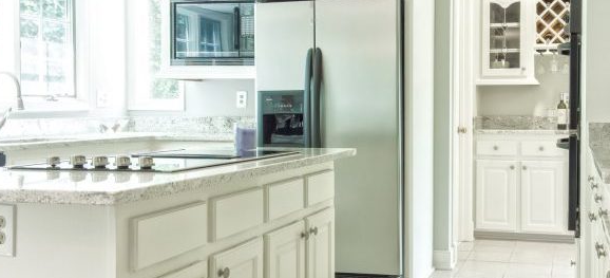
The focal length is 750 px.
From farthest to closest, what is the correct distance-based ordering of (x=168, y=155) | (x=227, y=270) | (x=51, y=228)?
(x=168, y=155), (x=227, y=270), (x=51, y=228)

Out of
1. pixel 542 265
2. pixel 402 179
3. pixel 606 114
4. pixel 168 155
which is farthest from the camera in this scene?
pixel 542 265

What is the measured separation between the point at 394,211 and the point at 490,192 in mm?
2119

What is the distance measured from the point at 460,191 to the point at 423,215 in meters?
1.39

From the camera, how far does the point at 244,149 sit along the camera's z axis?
2848mm

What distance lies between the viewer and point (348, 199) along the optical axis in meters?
4.29

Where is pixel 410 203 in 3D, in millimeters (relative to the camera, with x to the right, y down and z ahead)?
(598, 367, 4264)

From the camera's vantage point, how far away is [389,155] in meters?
4.22

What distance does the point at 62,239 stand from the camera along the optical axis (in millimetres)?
1729

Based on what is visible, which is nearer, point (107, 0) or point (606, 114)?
point (606, 114)

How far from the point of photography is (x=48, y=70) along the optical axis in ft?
17.2

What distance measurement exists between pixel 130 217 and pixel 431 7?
11.3ft

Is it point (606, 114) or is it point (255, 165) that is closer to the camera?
point (255, 165)

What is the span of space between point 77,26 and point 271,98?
74.7 inches

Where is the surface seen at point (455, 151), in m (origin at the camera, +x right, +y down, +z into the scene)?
(1.08, 0.09, 5.38)

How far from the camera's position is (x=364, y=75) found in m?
4.21

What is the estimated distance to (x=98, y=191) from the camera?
1615 millimetres

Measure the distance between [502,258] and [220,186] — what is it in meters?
3.68

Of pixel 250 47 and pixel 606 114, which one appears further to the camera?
pixel 250 47

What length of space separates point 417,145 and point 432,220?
76 centimetres

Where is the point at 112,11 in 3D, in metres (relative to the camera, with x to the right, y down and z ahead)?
(-1.46, -0.97, 5.81)

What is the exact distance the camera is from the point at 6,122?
15.2 ft

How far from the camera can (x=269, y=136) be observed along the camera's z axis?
4.47 meters
